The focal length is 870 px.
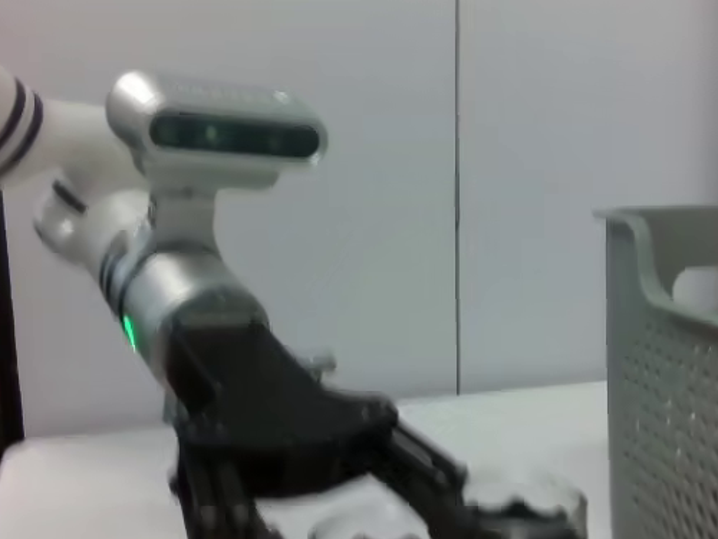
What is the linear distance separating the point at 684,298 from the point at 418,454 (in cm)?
59.2

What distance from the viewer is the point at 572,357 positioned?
2.897 feet

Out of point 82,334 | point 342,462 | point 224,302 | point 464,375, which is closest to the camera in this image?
point 342,462

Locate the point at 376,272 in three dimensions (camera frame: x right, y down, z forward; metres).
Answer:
(0.017, 0.003, 0.844)

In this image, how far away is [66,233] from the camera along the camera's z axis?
19.59 inches

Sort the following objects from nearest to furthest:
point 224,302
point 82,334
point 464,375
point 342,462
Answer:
1. point 342,462
2. point 224,302
3. point 82,334
4. point 464,375

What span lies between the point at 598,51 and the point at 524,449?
39.6 centimetres

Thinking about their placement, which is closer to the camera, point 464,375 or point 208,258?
point 208,258

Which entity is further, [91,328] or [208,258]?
[91,328]

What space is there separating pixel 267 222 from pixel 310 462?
47.6 centimetres

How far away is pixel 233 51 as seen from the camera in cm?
78.7

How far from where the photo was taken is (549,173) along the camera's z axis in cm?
85.0

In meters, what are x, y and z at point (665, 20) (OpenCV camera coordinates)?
(0.293, -0.237, 0.837)

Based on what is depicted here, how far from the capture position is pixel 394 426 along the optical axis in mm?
394

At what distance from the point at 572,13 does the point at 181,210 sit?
0.52m

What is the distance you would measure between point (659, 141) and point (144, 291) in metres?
0.60

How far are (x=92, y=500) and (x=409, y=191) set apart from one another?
0.40 meters

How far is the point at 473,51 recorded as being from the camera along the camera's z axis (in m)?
0.82

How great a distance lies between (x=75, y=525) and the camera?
1.880 feet

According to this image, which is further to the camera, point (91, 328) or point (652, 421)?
point (91, 328)

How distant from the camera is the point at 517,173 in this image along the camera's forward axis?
84.7 centimetres

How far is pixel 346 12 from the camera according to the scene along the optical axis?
31.42 inches

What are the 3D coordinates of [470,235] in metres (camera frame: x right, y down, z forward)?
(0.109, -0.034, 0.851)
